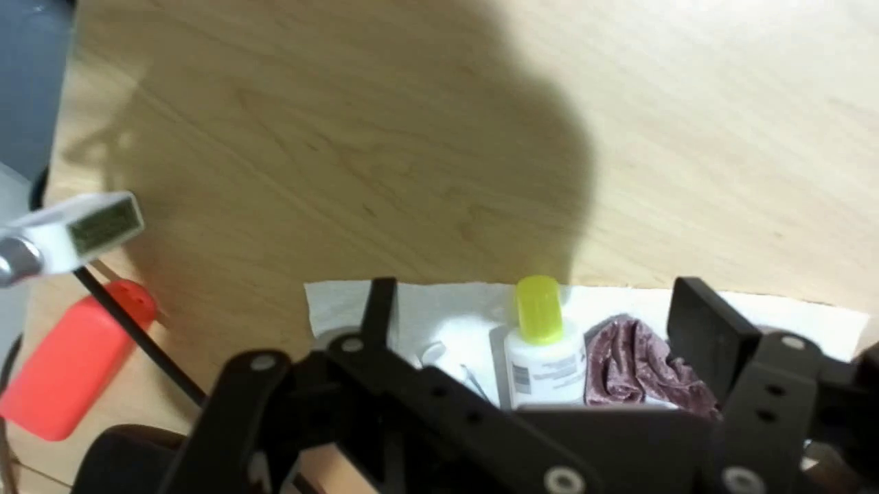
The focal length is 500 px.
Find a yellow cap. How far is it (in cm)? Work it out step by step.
Position in the image: (538, 302)
Opposite edges: (536, 276), (542, 344)
Apparent span = √((542 - 536)² + (344 - 276)²) = 68 px
True span ≈ 3.4 cm
Depth = focal length × true span / apparent span = 500 × 3.4 / 68 = 25.0 cm
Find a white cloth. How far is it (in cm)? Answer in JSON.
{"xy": [459, 314], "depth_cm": 27.7}
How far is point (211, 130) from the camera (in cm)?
25.2
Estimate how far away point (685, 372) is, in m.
0.25
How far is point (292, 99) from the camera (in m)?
0.24
